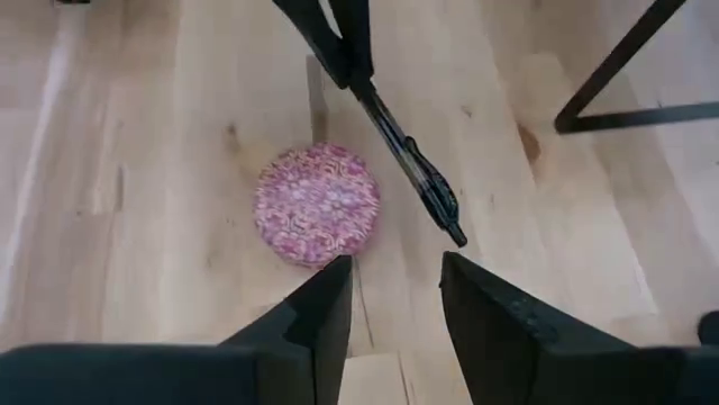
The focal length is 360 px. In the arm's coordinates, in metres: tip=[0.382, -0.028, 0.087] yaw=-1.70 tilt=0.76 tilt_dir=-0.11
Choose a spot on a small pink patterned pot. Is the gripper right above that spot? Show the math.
Small pink patterned pot: pixel (318, 190)
Where the gripper would land: (384, 307)
Error right in the image ≈ -0.032 m
Error up in the image ≈ 0.048 m
Image right, in the arm's axes = (cos(yaw), sin(yaw)) = (cos(-1.70), sin(-1.70)) = (-0.129, -0.992)
Image up, in the arm's axes = (-sin(yaw), cos(yaw)) = (0.992, -0.129)
Move = error right × image right + error up × image up = -0.032 × (-0.129, -0.992) + 0.048 × (0.992, -0.129) = (0.052, 0.026) m
New position = tip + move = (0.382, -0.028) + (0.052, 0.026) = (0.434, -0.002) m
Length of the move = √(0.052² + 0.026²) = 0.058 m
Lined up (within 0.02 m)? 0.058 ≥ 0.02, so no
